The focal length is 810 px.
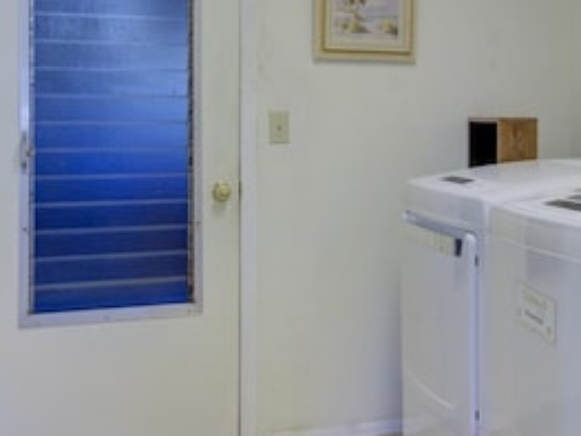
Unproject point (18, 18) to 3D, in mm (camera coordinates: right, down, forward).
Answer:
(-838, -622, 2543)

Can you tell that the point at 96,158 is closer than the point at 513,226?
No

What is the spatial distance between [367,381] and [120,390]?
2.81ft

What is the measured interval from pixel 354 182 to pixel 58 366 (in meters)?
1.14

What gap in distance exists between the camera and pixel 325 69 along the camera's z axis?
9.18 ft

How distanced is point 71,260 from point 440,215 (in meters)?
1.22

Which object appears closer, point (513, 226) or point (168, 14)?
point (513, 226)

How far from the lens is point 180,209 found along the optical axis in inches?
108

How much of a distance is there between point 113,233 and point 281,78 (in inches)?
29.8

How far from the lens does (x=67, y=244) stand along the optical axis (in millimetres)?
2669

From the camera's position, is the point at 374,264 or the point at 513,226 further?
the point at 374,264

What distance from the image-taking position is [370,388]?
2.95m

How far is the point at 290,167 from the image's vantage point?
280 centimetres

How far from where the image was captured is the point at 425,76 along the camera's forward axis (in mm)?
2887

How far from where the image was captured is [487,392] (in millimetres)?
2015

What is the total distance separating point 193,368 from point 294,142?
83cm

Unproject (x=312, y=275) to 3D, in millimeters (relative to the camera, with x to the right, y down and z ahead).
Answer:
(83, 197, 2859)

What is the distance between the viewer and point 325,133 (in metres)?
2.82

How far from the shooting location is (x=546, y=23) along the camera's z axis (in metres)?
2.98

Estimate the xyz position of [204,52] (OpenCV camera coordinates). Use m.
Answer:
(-0.28, -0.55, 2.68)

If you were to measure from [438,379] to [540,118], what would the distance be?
1259mm
